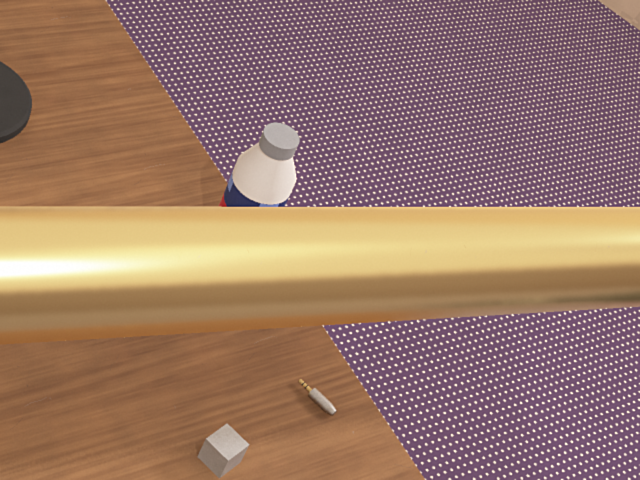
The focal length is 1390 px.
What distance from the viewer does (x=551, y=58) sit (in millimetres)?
3152

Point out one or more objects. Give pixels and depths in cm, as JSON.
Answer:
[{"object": "plug", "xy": [319, 399], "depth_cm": 109.4}]

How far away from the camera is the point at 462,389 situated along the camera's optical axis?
7.740 feet

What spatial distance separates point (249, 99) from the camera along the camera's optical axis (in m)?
2.696

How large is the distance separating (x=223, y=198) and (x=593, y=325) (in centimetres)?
156.1

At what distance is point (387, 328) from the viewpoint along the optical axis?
2.398m

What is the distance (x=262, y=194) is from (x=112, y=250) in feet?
1.973

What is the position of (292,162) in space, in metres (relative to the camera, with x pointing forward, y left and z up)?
(1.119, 0.022, 0.062)

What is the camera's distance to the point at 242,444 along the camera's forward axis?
3.345ft

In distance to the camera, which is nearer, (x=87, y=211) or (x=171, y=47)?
(x=87, y=211)

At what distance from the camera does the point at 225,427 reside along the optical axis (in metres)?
1.025

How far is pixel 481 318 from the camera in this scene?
2494 millimetres

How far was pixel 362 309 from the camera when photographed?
0.589 metres

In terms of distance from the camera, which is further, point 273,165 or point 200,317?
point 273,165

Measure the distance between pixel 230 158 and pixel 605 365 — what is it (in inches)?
30.76

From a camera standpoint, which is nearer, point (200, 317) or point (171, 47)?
point (200, 317)

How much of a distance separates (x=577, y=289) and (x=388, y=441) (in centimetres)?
46.6

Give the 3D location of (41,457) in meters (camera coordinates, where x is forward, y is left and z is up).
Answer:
(0.983, 0.197, -0.154)
